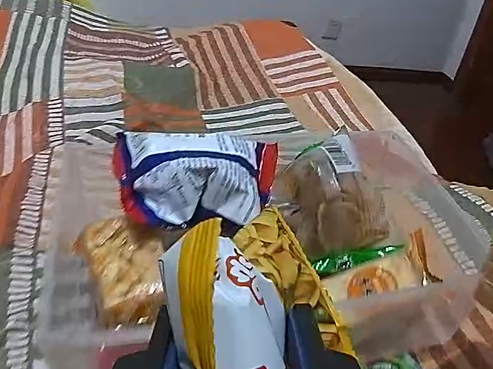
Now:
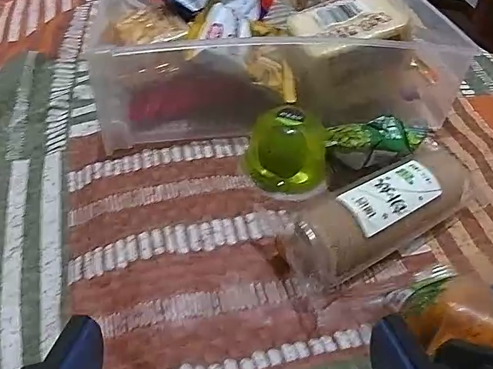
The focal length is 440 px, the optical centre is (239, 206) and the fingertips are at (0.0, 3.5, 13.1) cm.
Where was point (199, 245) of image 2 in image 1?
out of view
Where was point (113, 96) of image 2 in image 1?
[82, 351]
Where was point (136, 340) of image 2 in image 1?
out of view
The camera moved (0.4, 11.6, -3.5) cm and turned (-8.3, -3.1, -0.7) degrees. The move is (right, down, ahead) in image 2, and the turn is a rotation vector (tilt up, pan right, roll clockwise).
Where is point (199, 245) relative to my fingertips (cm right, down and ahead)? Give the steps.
In image 1: out of view, so can't triangulate
Estimated depth ≈ 22.2 cm
Right of the camera = (x − centre x) × depth ÷ focal length = (199 − 239) × 22.2 ÷ 440 = -2.0 cm
Down from the camera = (y − centre y) × depth ÷ focal length = (245 − 206) × 22.2 ÷ 440 = 2.0 cm
From the fingertips = (right, down, depth) − fingertips = (-2.0, 2.0, 22.2) − (0.0, 3.5, 13.1) = (-2.0, -1.5, 9.1) cm
Between the fingers? no
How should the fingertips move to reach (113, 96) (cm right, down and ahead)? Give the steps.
In image 1: (82, 351)
Lens distortion: too large to triangulate
Estimated depth ≈ 24.2 cm
Right of the camera ≈ -7.2 cm
Down from the camera ≈ -6.4 cm
From the fingertips = (right, down, depth) − fingertips = (-7.2, -6.4, 24.2) − (0.0, 3.5, 13.1) = (-7.2, -9.9, 11.1) cm
Between the fingers? no
